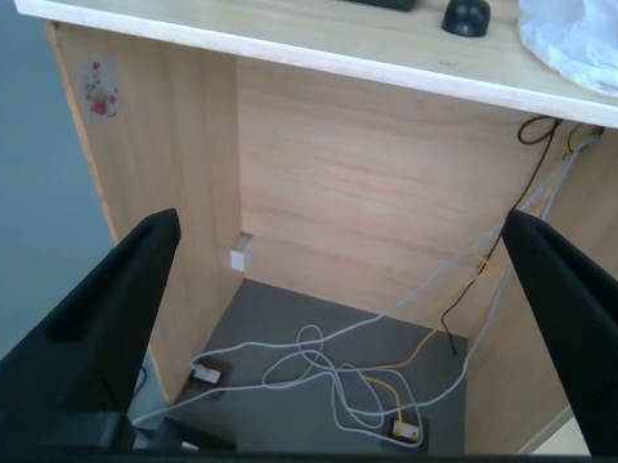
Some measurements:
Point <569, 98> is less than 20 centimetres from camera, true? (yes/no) no
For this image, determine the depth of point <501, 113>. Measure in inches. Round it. 33 inches
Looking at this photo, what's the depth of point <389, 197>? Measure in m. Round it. 1.03 metres
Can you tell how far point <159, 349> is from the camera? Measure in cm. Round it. 94 centimetres
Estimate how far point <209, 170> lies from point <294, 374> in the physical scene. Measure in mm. 608 millimetres
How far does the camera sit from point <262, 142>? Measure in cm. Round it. 102 centimetres
